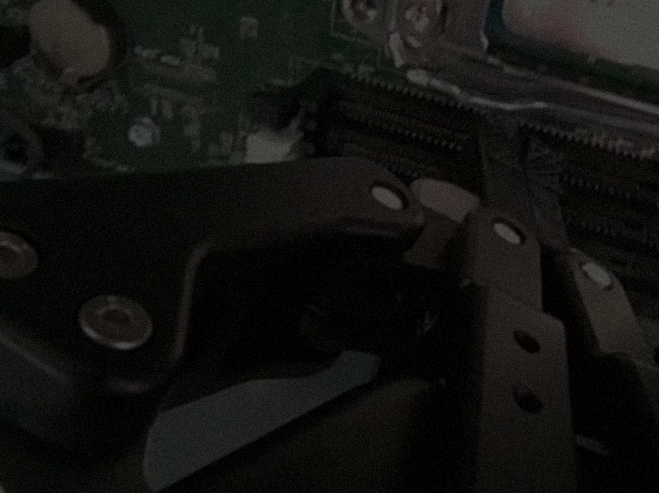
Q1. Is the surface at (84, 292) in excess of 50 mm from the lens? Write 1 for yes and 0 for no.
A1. 1

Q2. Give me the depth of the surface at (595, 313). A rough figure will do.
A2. That's 112 mm.

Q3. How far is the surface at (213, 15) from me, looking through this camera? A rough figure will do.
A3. Estimated at 177 mm.

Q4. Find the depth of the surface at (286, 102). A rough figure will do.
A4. About 164 mm from the camera.

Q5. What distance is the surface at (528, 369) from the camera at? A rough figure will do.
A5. 86 mm or so.

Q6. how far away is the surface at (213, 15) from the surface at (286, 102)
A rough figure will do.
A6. Close to 29 mm.

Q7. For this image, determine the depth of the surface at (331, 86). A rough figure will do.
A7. It's 168 mm away.

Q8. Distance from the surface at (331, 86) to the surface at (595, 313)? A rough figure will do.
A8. Just about 80 mm.

